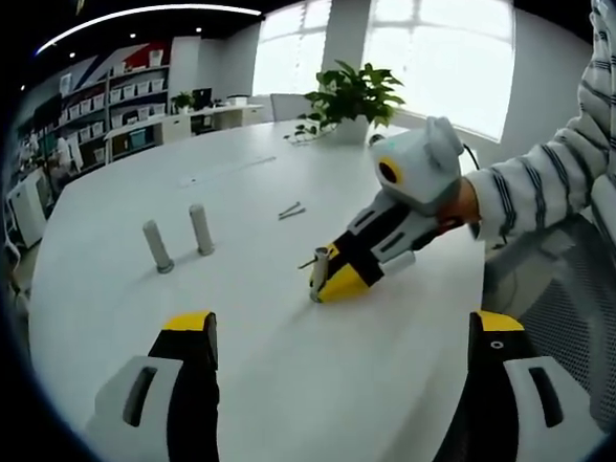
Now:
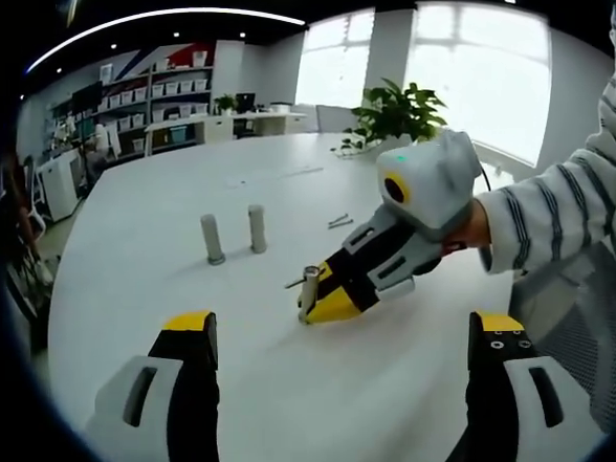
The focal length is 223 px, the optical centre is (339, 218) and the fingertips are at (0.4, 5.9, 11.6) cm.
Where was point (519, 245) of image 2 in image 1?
[505, 217]
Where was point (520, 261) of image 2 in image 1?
[505, 230]
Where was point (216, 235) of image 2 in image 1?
[160, 241]
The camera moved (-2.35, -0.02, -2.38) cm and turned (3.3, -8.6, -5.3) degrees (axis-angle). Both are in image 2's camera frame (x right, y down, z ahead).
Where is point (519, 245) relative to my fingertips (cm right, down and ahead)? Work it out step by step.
Same point in image 1: (505, 217)
Lens distortion: too large to triangulate
Depth by eye ≈ 17.5 cm
Right of the camera ≈ 18.7 cm
Down from the camera ≈ 2.8 cm
From the fingertips = (right, down, depth) − fingertips = (18.7, 2.8, 17.5) − (0.4, 5.9, 11.6) = (18.3, -3.1, 5.9) cm
Between the fingers? no
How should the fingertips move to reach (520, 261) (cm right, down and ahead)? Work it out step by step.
Same point in image 1: (505, 230)
Lens distortion: too large to triangulate
Depth by eye ≈ 18.3 cm
Right of the camera ≈ 20.0 cm
Down from the camera ≈ 4.7 cm
From the fingertips = (right, down, depth) − fingertips = (20.0, 4.7, 18.3) − (0.4, 5.9, 11.6) = (19.6, -1.2, 6.7) cm
Between the fingers? no
